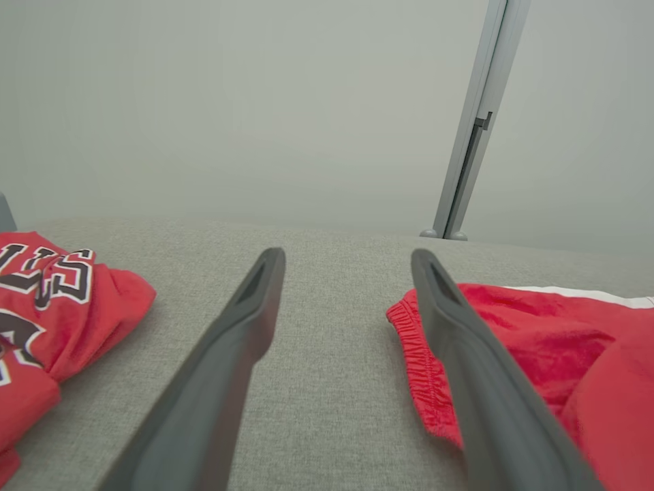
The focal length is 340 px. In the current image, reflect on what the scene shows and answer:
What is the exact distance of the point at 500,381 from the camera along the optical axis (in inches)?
2.46

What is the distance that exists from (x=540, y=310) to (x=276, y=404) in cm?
24.0

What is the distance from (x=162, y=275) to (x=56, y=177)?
0.610 meters

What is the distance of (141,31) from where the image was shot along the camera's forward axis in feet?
1.914

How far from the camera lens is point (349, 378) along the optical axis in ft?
0.749

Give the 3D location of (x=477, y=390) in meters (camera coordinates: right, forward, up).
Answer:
(0.030, 0.063, -0.029)

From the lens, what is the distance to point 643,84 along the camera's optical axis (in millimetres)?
549

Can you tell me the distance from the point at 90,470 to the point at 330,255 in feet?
0.843

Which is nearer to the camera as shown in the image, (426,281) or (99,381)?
(426,281)

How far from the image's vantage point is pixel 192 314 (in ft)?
0.910

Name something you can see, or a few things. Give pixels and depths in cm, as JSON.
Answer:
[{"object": "waistband", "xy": [416, 355], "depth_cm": 21.9}]

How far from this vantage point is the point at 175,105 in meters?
0.643

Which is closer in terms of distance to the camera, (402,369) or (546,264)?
(402,369)

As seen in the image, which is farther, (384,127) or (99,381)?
(384,127)

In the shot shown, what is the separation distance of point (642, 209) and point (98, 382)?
980 millimetres

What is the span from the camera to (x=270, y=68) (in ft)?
1.964

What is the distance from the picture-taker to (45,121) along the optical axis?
2.212 ft

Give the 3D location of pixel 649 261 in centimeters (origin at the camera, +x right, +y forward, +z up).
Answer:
(46.5, 42.9, -2.4)
